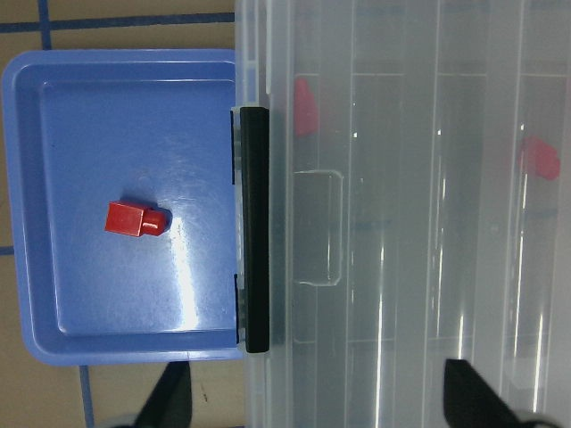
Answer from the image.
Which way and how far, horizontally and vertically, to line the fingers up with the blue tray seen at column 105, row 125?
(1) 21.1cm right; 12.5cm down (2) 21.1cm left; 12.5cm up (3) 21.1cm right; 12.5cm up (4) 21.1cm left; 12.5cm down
(2)
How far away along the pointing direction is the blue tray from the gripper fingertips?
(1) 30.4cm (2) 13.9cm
(1)
